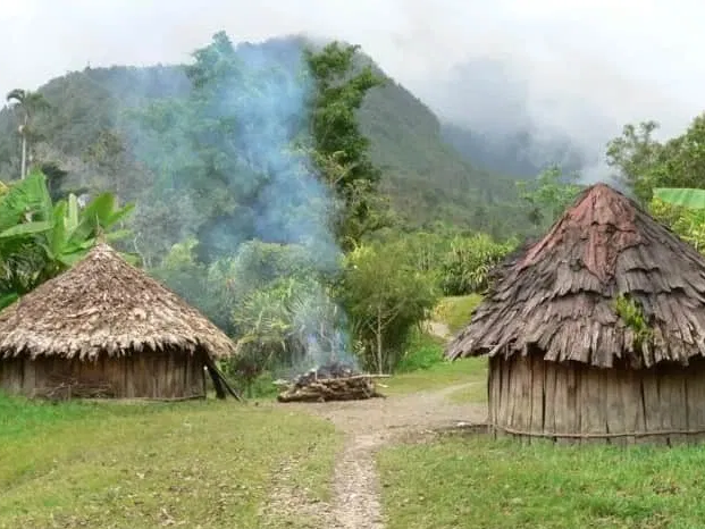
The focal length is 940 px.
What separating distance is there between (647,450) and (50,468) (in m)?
7.93

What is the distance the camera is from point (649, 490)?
9436 millimetres

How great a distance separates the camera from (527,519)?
28.8ft

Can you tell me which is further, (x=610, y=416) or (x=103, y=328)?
(x=103, y=328)

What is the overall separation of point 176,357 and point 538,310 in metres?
9.77

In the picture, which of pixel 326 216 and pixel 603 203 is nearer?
pixel 603 203

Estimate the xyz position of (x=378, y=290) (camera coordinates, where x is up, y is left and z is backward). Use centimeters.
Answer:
(-77, -79, -2851)

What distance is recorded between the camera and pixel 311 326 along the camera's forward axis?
27.0 meters

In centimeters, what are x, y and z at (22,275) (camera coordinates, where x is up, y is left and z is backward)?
(-27, 814, -2318)

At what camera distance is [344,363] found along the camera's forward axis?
925 inches

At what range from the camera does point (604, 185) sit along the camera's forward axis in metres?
14.1

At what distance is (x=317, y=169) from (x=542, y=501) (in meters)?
27.9

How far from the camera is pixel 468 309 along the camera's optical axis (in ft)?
134

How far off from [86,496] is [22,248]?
43.0 feet

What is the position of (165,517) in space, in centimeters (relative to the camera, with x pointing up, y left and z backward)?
(-254, 189, -947)

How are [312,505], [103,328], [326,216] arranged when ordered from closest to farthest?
[312,505]
[103,328]
[326,216]

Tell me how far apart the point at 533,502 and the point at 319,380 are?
1287 cm

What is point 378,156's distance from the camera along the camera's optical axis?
255 ft

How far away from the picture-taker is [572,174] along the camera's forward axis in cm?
6364

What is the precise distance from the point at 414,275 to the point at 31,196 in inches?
493

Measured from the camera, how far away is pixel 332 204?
3497 centimetres

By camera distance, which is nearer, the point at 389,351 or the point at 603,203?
the point at 603,203

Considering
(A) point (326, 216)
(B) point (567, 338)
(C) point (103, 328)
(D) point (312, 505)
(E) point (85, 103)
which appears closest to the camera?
(D) point (312, 505)
